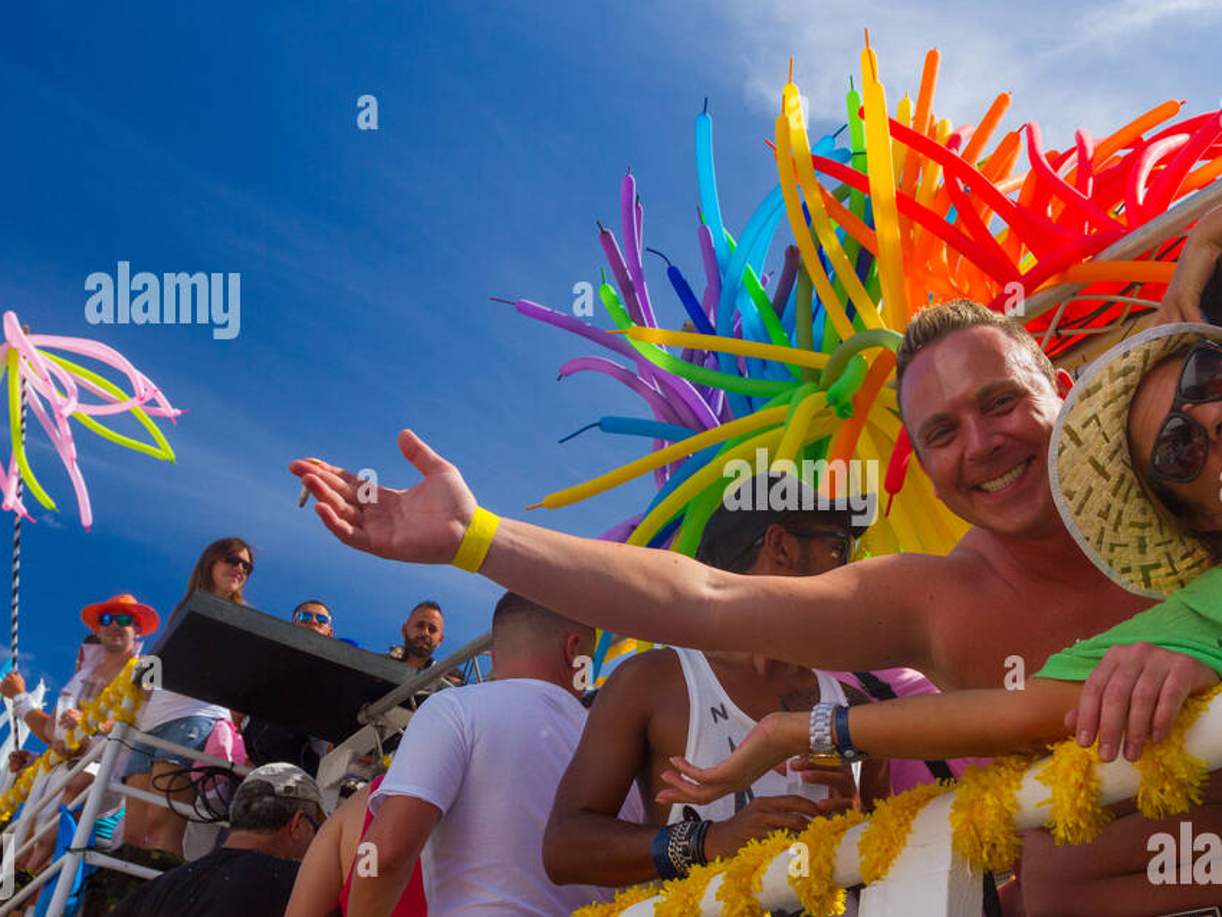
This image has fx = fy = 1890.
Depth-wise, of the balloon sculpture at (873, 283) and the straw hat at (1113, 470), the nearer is the straw hat.
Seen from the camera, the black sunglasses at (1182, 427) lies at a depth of 172.2 centimeters.
